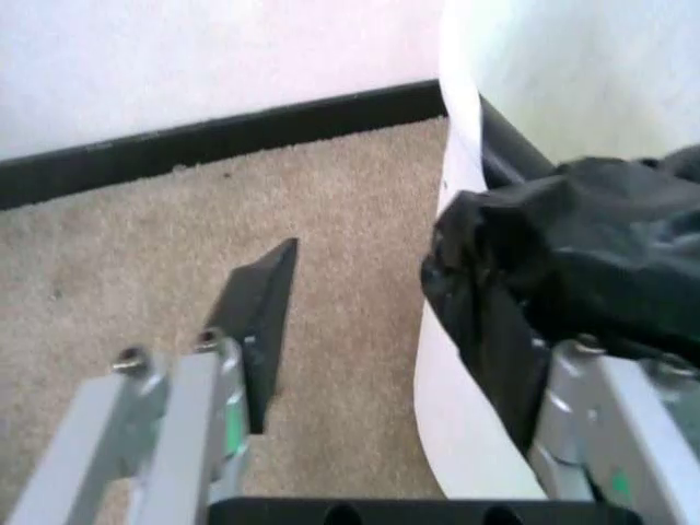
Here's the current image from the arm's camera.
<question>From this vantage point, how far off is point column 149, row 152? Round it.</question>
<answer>50 cm.</answer>
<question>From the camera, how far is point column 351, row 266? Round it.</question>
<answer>44 cm.</answer>
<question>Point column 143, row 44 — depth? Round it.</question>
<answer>43 cm.</answer>
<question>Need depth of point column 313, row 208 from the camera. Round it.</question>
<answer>49 cm.</answer>
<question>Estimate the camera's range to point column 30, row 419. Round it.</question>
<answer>35 cm.</answer>
